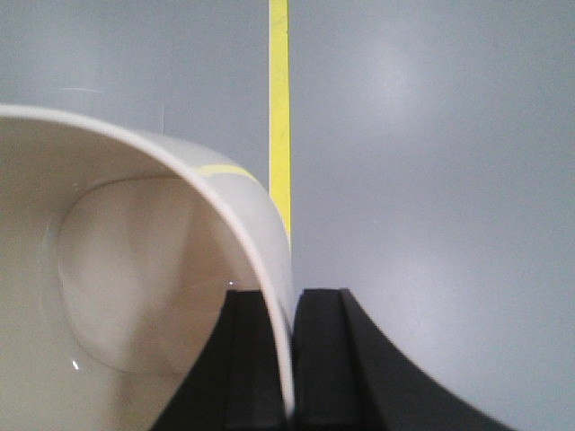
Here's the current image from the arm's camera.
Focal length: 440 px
[INFO] depth of the spot at (273, 231): 12.5 centimeters
[INFO] camera proximity the spot at (393, 258) vs the white bin at (135, 296): the white bin at (135, 296)
[INFO] the spot at (316, 78) observed depth: 125.1 centimeters
